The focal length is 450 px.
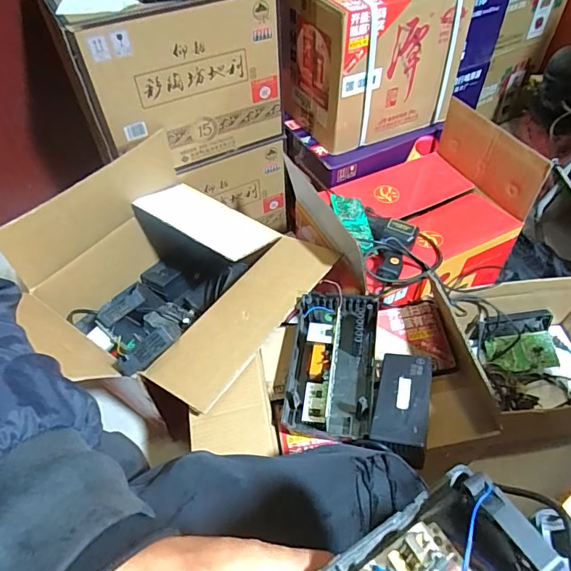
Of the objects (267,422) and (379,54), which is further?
(379,54)

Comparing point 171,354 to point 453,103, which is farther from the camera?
point 453,103

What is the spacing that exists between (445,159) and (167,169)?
627 mm

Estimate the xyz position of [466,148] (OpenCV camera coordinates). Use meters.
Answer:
(0.398, -0.302, 0.973)

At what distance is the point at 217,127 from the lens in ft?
3.134

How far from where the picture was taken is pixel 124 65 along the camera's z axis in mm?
782

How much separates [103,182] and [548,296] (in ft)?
3.027

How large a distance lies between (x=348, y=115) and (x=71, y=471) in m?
0.868

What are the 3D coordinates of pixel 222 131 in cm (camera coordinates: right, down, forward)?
(-13.5, -33.1, 96.8)

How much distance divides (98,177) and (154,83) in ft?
0.656

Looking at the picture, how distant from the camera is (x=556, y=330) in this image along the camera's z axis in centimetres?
100.6

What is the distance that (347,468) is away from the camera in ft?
1.468

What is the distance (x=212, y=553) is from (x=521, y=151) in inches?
33.93

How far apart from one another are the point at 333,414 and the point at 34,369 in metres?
0.454

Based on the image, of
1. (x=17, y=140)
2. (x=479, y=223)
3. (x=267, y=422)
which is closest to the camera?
(x=267, y=422)

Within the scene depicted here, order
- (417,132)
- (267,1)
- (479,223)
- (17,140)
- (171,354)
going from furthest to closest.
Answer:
(17,140), (417,132), (479,223), (267,1), (171,354)

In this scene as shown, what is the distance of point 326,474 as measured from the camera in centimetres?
44.4

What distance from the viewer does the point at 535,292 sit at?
0.922 metres

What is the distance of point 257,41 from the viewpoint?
2.856 ft

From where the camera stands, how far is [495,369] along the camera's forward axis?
3.028 feet

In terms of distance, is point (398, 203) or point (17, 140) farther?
point (17, 140)

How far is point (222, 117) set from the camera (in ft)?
3.098

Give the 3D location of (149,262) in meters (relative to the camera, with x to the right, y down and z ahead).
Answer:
(-0.300, -0.052, 1.006)
